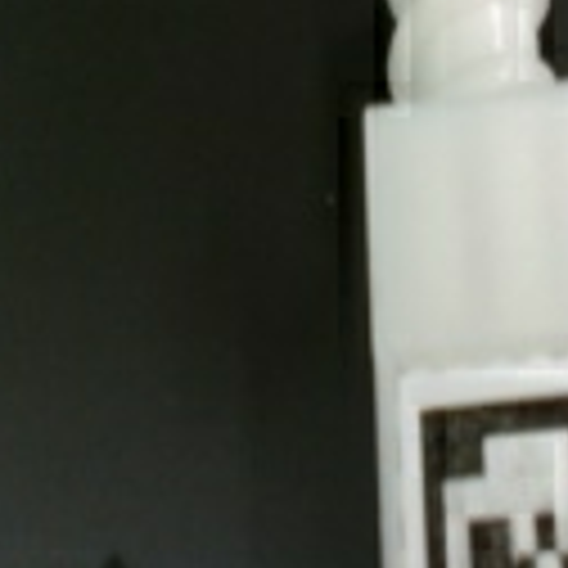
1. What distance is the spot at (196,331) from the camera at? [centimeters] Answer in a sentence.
The camera is 12.4 cm from the spot at (196,331).
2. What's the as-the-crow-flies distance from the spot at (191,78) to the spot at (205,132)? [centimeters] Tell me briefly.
roughly 0.7 cm
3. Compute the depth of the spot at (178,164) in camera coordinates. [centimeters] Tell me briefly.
Close to 13.0 cm.
